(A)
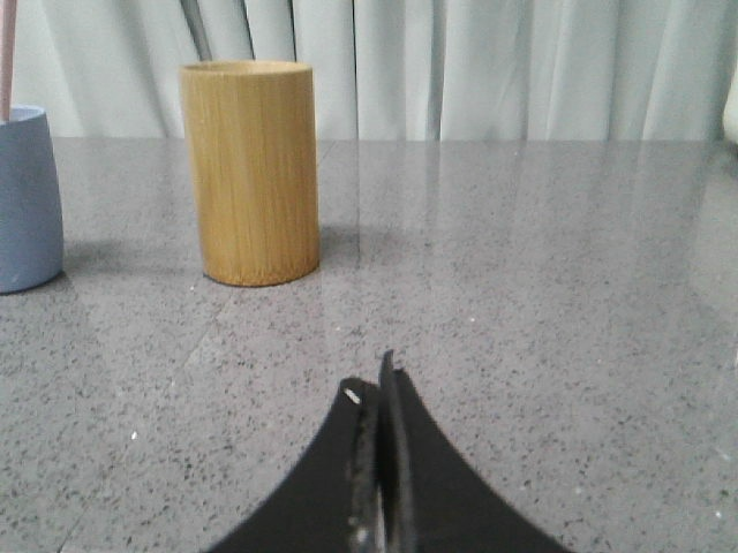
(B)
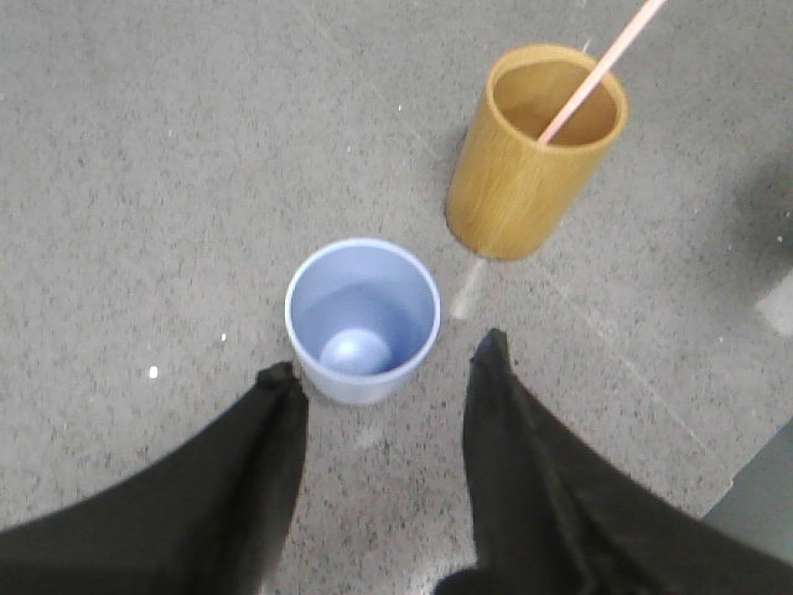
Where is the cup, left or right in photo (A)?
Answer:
left
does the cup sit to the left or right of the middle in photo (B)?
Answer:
right
